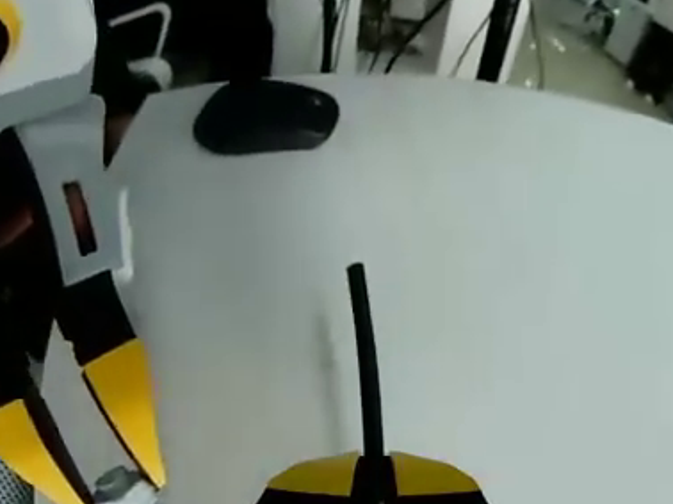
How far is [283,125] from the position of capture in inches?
8.89

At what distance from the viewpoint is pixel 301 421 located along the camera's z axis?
143 millimetres

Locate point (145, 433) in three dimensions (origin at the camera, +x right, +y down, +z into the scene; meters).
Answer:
(-0.061, 0.055, 0.097)

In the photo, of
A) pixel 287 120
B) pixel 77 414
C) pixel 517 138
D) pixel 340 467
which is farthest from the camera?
pixel 517 138

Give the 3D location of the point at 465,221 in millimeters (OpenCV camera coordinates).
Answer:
(75, -18, 210)

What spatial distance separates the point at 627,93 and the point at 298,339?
3.392 meters

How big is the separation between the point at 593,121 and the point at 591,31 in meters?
4.315

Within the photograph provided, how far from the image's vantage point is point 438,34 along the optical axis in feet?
5.002

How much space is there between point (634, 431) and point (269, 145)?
0.271 m

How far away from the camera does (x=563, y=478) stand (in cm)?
12.2

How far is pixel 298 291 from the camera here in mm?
180

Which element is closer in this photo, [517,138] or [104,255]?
[104,255]

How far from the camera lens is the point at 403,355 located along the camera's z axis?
6.33 inches

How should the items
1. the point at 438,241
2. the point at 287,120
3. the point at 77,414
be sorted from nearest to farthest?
the point at 77,414 → the point at 438,241 → the point at 287,120

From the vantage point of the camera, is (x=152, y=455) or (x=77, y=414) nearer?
(x=152, y=455)

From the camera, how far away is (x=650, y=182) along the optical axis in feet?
0.832

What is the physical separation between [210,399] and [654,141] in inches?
19.13

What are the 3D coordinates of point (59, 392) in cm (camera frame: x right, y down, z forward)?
(-14.0, 6.7, 14.1)

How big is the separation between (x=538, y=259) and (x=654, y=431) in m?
0.123

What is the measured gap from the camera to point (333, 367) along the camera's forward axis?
0.516 feet

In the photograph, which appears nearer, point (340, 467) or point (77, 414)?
point (340, 467)

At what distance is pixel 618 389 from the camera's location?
145 mm

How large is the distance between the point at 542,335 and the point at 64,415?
9.49 inches
